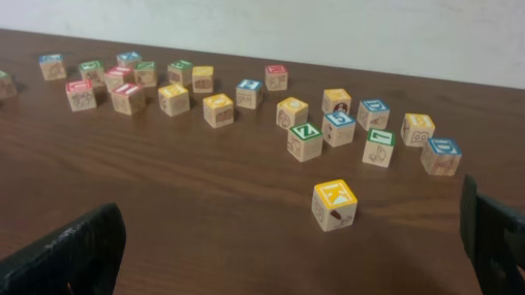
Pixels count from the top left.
Distance the end effector must still advance to draw even with the cube at column 379, row 144?
A: 26.9 in
B: 16.2 in
C: 9.8 in
C
tool tip to the block at column 334, row 198, distance please
A: 14.5 in
B: 25.5 in
C: 8.3 in
C
what's the side-to-side gap from the fingers to the cube at column 379, row 144
A: right 4.0 in
B: left 4.0 in
A
